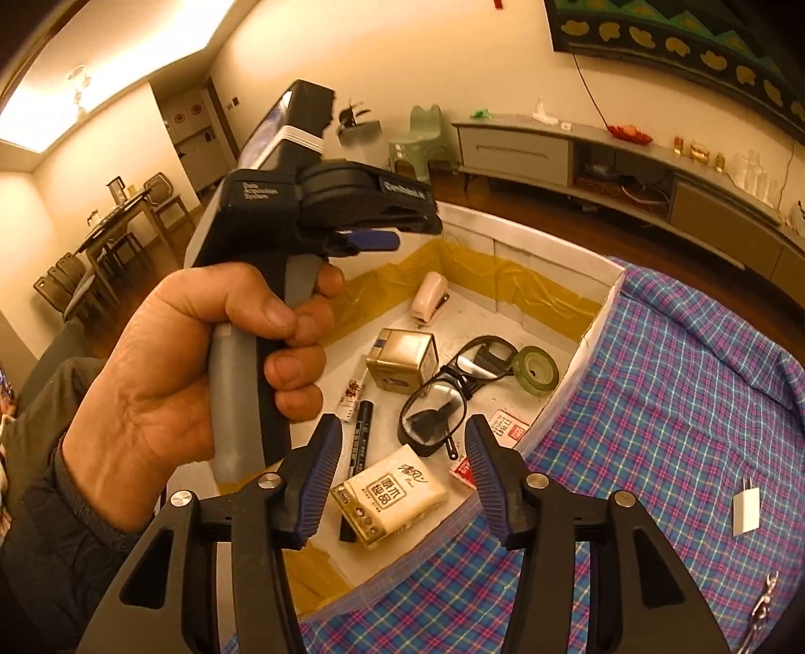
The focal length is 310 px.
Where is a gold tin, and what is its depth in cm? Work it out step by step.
Pixel: (403, 357)
Opposite edges: (398, 393), (406, 330)
Span in the image = √((406 − 398)² + (393 − 330)²) = 64 px
True span ≈ 6.0 cm
Depth = focal length × true span ÷ span in the image = 310 × 6.0 ÷ 64 = 29.1 cm
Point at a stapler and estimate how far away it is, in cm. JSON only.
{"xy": [427, 303], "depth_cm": 34.0}
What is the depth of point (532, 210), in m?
1.40
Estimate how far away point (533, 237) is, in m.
0.24
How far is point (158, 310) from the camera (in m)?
0.11
